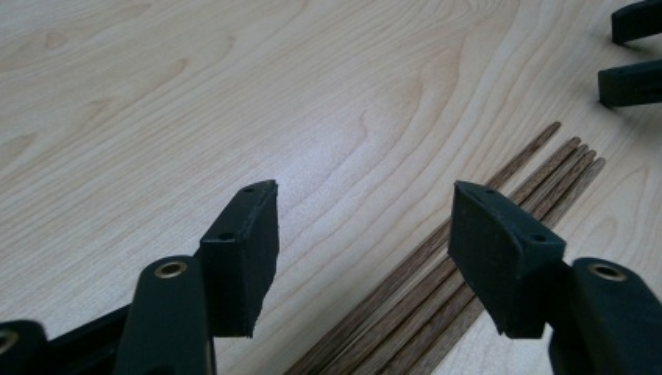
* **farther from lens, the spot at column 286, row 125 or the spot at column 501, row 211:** spot at column 286, row 125
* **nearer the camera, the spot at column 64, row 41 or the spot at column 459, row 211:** spot at column 459, row 211
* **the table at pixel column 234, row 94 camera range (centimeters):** 18.6
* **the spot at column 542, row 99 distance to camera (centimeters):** 21.1
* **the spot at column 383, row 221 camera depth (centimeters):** 15.8
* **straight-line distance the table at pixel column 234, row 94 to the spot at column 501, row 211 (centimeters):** 15.3
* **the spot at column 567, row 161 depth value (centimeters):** 18.4
